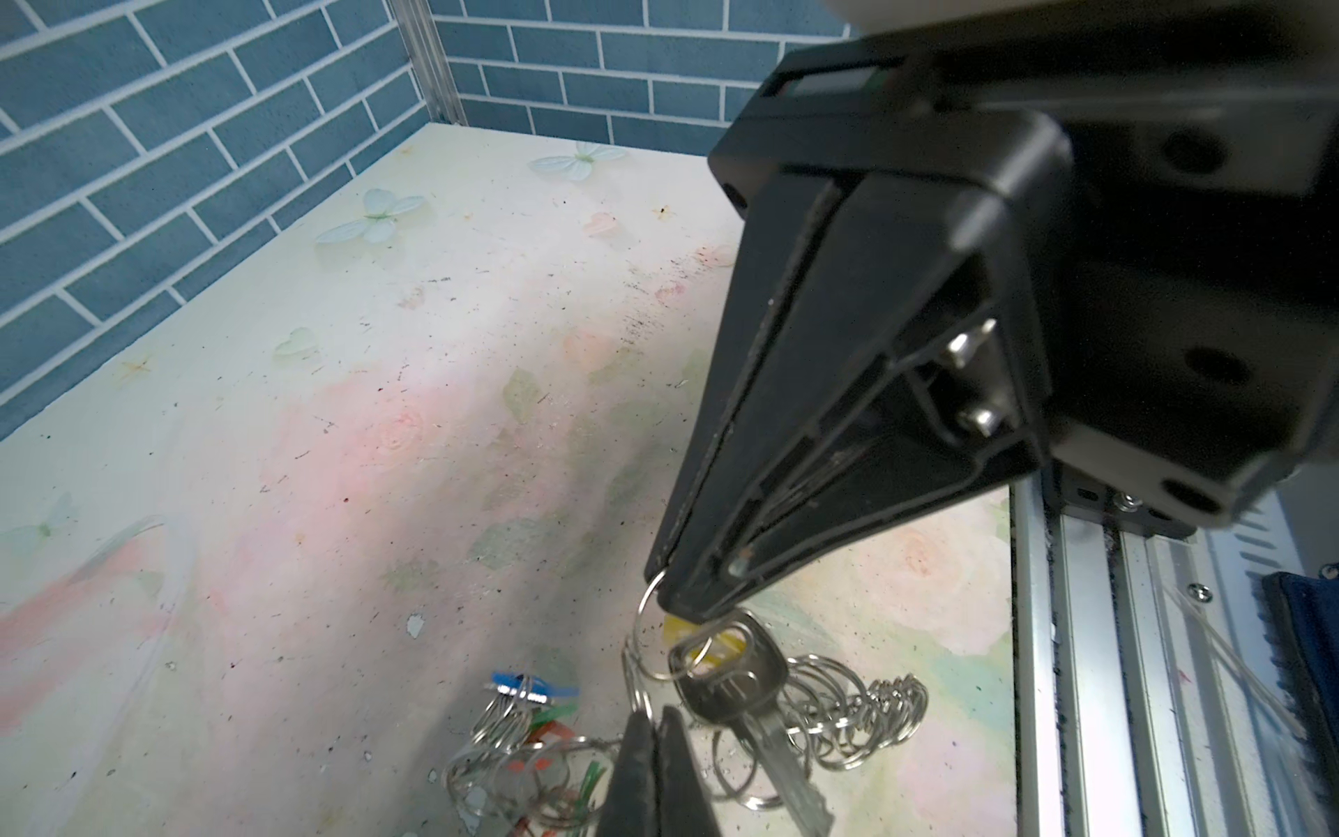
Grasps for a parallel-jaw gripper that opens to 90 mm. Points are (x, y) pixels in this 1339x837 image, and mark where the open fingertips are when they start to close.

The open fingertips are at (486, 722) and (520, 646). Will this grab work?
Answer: Yes

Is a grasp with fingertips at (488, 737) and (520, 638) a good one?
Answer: Yes

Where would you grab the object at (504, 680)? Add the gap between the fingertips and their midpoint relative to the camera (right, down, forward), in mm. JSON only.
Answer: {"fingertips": [[501, 719], [514, 654]], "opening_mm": 29, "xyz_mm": [-74, 110, 243]}

